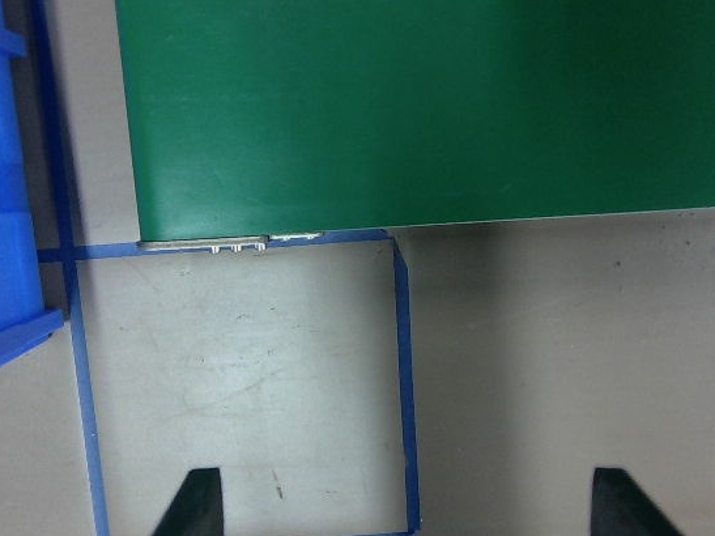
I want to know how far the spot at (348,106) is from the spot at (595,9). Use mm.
About 158 millimetres.
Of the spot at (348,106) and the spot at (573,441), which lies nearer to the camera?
The spot at (348,106).
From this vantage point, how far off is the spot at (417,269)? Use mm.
About 447 millimetres.
